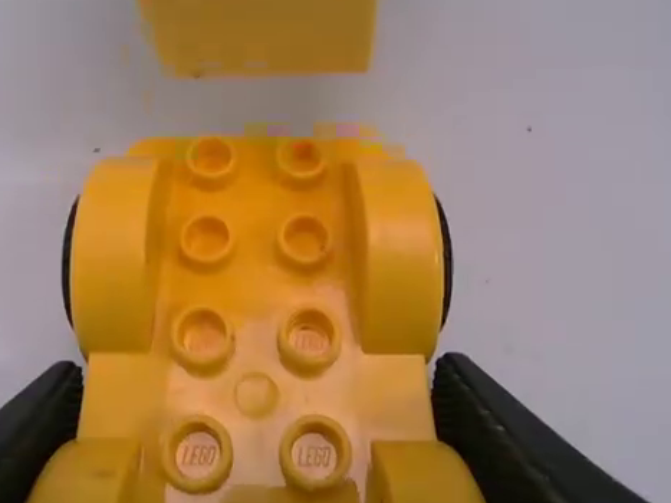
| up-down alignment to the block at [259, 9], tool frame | up: 6.1 cm |
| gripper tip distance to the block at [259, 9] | 6.2 cm |
